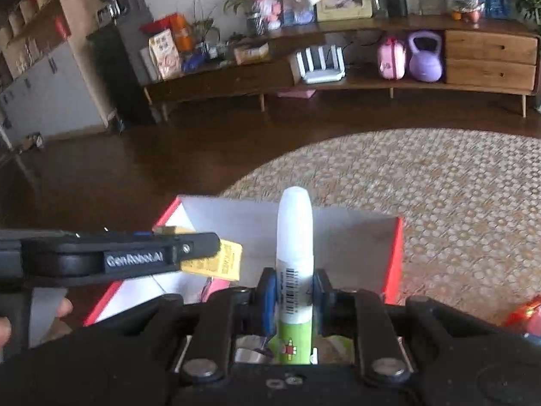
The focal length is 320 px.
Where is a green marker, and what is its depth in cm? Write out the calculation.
Pixel: (296, 230)
Edge pixels: (277, 275), (313, 275)
Span in pixels = 313 − 277 = 36 px
Real span ≈ 1.5 cm
Distance from the camera = focal length × real span ÷ span in pixels = 320 × 1.5 ÷ 36 = 13.3 cm
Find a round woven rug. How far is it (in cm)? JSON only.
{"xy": [508, 218], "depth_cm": 38.4}
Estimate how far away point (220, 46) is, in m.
1.948
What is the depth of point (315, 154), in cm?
60.0
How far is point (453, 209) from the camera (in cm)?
42.4
